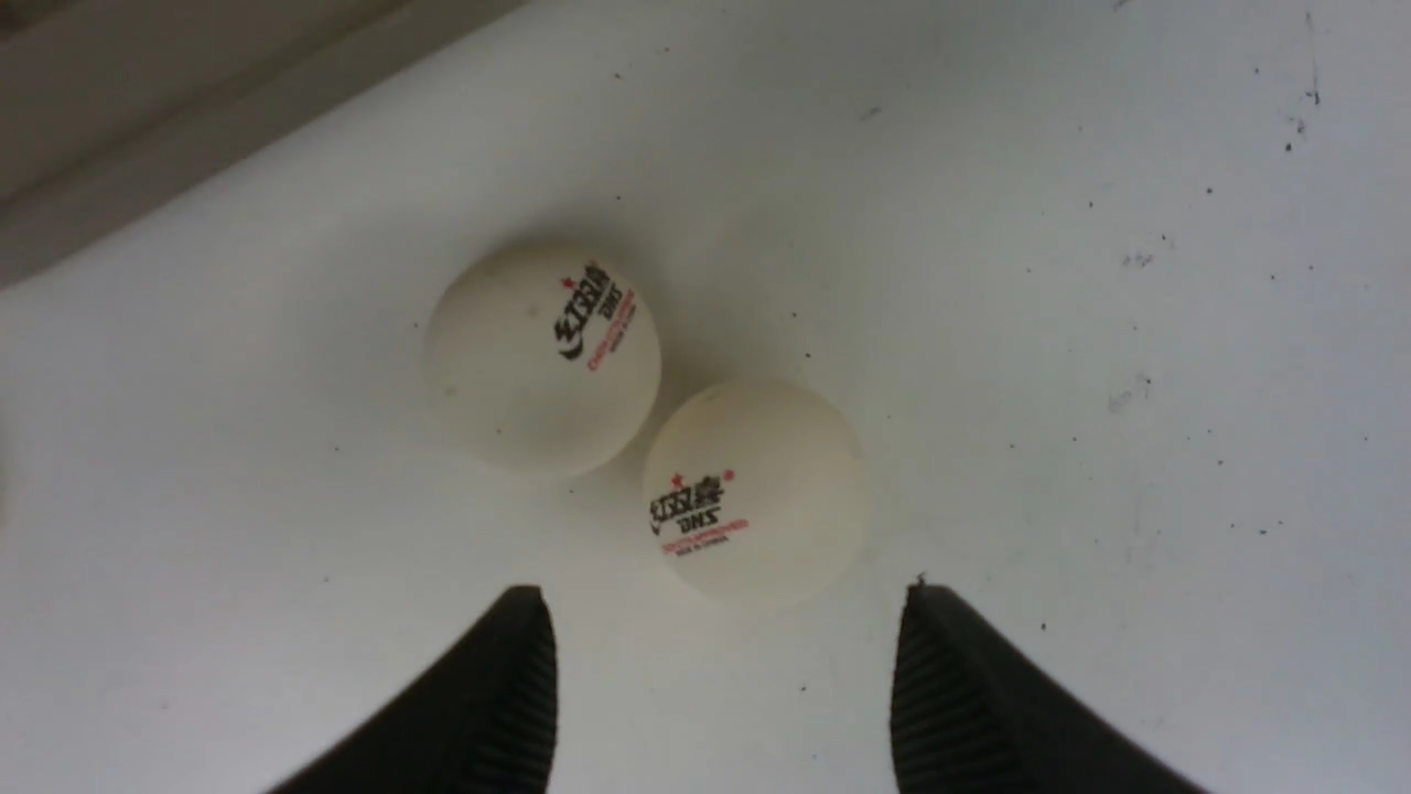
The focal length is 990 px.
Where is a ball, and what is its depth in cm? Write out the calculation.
Pixel: (541, 371)
Edges: (424, 362), (660, 362)
Span in the image = 660 - 424 = 236 px
Actual span ~ 3.7 cm
Distance from the camera = focal length * actual span / span in the image = 990 * 3.7 / 236 = 15.5 cm
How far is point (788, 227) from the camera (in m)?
0.206
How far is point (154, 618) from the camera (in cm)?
17.5
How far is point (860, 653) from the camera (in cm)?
19.7
